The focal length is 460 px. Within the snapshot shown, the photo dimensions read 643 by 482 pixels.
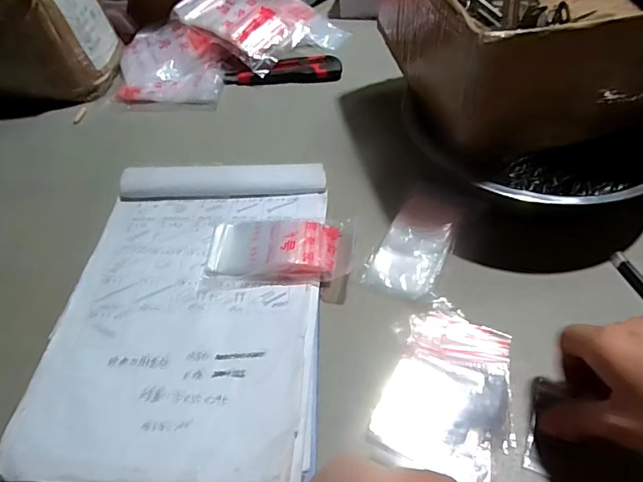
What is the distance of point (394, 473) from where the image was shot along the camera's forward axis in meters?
0.230

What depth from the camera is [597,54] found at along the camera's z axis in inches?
12.80

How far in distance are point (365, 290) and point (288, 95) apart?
1.020 ft

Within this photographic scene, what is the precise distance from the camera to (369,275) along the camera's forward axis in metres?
0.411

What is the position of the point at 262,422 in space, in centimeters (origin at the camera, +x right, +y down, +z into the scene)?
(-4.2, 12.9, 32.5)

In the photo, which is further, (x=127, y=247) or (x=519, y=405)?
(x=127, y=247)

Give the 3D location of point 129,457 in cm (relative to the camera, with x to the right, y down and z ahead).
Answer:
(-13.3, 15.0, 31.7)

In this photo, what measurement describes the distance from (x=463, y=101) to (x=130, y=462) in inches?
13.99

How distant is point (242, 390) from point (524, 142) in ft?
0.998

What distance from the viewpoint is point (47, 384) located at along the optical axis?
1.157 ft

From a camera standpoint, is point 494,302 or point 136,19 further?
point 136,19

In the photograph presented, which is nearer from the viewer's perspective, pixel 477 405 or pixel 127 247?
pixel 477 405

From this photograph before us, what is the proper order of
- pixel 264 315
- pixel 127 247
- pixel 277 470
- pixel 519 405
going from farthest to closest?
pixel 127 247, pixel 264 315, pixel 519 405, pixel 277 470

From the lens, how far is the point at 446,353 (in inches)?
13.87

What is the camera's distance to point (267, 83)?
2.023 feet

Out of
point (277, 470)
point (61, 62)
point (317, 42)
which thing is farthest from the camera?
point (317, 42)

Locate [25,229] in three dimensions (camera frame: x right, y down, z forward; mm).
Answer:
(-309, -12, 487)

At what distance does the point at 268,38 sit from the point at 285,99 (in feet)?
0.295

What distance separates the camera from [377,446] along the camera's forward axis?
1.044ft

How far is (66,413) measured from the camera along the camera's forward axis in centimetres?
33.3

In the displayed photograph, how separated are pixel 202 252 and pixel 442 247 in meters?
0.219

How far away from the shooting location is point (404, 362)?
35.2cm

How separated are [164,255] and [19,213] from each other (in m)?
0.190
